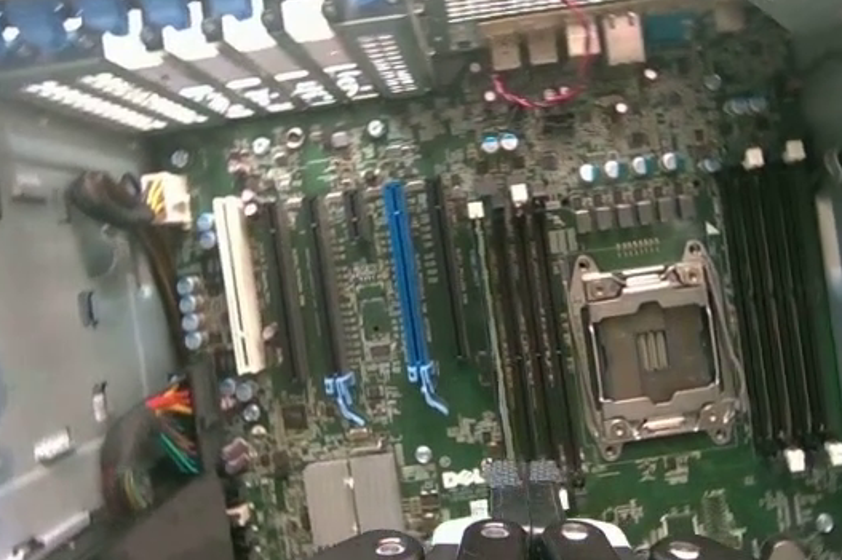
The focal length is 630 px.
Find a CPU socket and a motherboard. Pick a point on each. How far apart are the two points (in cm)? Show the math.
CPU socket: at (647, 356), depth ≈ 31.8 cm
Motherboard: at (456, 280), depth ≈ 31.5 cm
Difference in the image plane ≈ 10.4 cm
Depth difference = 31.8 − 31.5 = 0.3 cm
Total distance = √(difference in the image plane² + depth difference²) = √(10.4² + 0.3²) = 10.4 cm
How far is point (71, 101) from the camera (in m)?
0.246
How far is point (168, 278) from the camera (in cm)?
31.6
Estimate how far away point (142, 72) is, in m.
0.230
